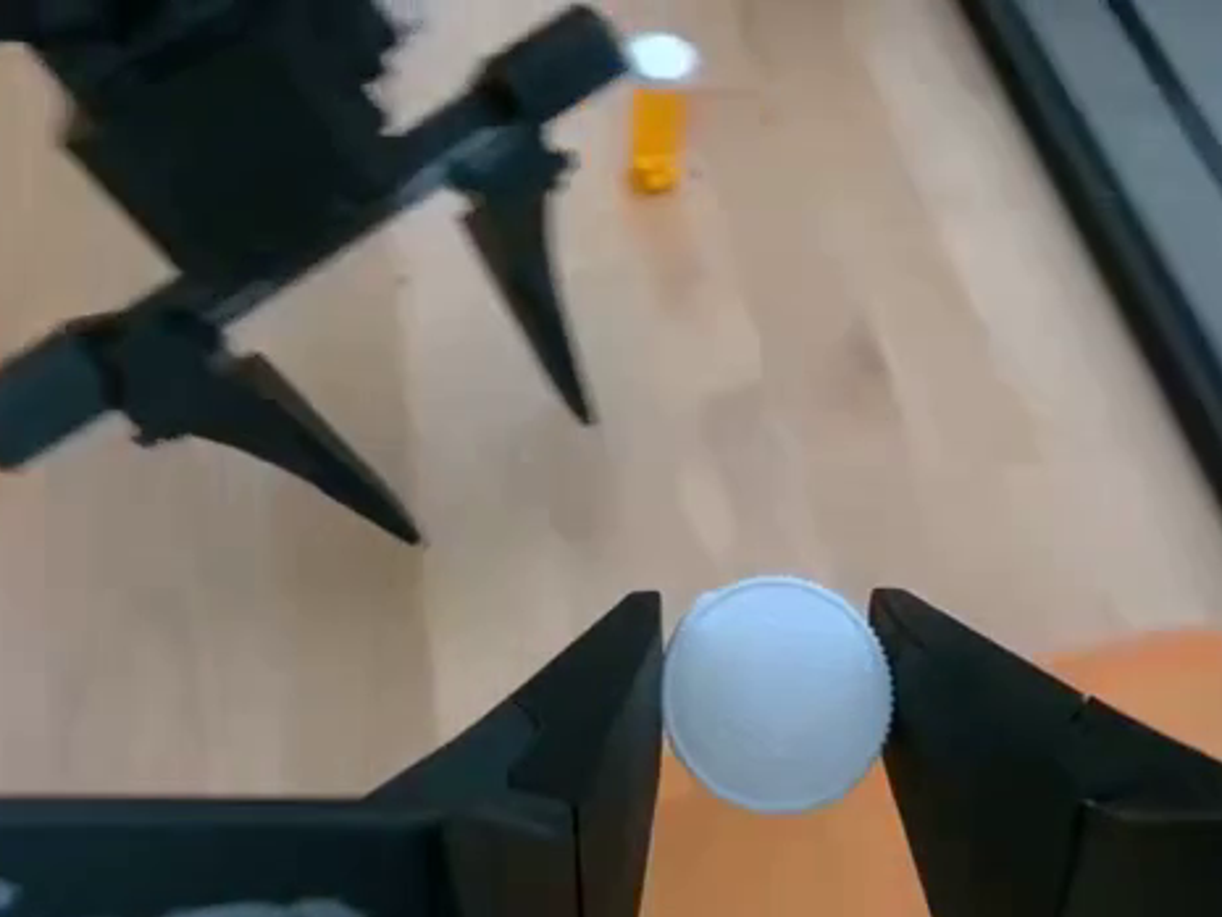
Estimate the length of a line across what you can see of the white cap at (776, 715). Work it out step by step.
True size: about 2.5 cm
Edge pixels: (776, 579), (776, 813)
Size in the image = 813 - 579 = 234 px
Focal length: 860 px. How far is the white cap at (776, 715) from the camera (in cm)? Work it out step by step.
Depth = focal length * true size / size in the image = 860 * 2.5 / 234 = 9.2 cm
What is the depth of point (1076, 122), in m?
0.389
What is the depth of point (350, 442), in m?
0.307
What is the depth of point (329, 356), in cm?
32.3
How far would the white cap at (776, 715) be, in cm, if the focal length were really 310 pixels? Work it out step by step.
Depth = focal length * true size / size in the image = 310 * 2.5 / 234 = 3.3 cm
